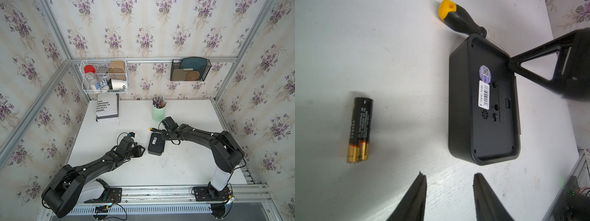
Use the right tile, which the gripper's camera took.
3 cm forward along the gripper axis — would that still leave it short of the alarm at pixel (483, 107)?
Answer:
Yes
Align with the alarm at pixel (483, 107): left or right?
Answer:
Right
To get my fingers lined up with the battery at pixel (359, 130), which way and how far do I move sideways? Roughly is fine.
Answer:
Left by 7 cm
